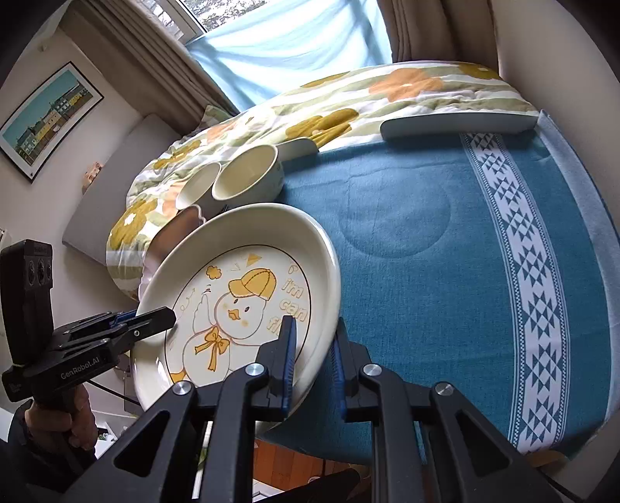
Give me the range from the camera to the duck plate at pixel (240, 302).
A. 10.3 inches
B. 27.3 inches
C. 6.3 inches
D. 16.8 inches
C
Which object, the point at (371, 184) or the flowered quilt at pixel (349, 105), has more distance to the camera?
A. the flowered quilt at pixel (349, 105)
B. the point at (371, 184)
A
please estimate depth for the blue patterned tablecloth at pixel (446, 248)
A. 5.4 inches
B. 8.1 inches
B
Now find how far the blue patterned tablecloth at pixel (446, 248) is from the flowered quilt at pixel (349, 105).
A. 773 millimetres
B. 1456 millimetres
A
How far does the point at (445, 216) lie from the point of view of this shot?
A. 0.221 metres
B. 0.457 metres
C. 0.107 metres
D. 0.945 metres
A
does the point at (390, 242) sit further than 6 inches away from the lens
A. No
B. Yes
B
